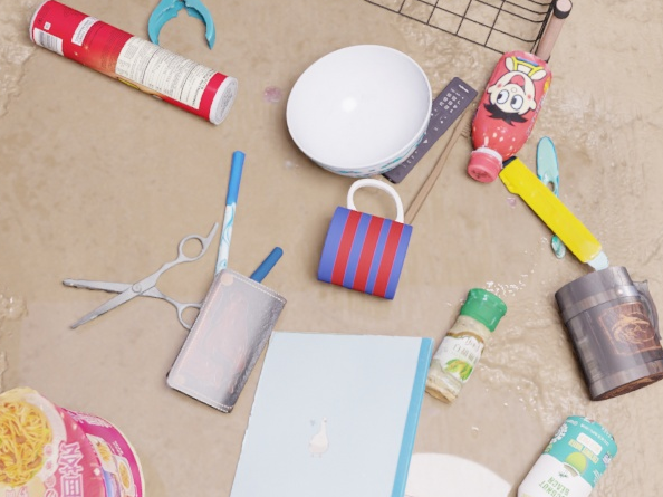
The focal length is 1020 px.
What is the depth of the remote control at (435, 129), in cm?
107.2
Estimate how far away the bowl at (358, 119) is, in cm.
103.0
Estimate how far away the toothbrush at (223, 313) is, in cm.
99.3
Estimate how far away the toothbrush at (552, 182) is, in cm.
105.4
